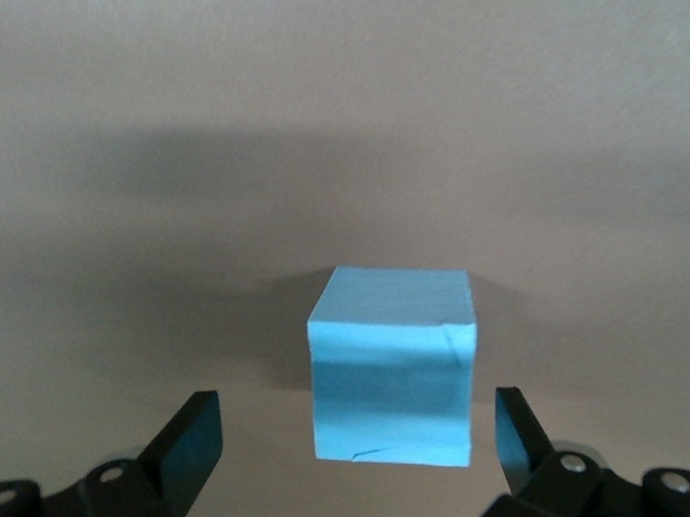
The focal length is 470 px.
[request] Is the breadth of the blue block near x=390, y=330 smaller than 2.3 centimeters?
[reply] nope
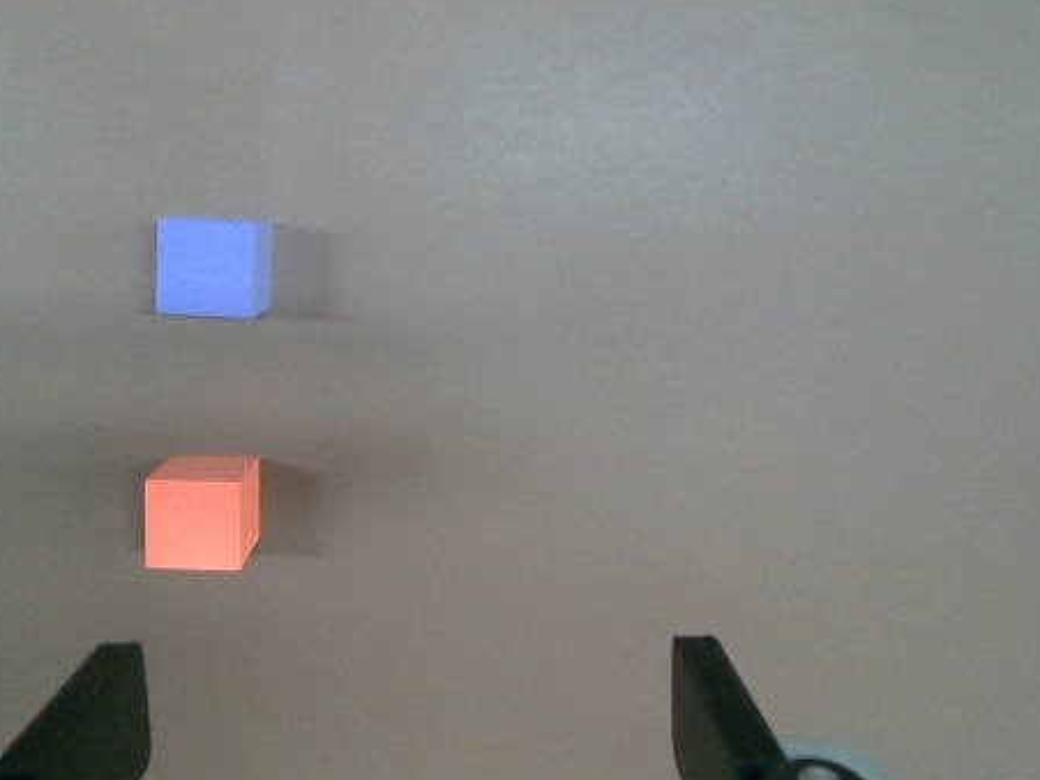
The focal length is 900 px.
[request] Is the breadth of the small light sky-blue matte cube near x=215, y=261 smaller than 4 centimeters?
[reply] nope
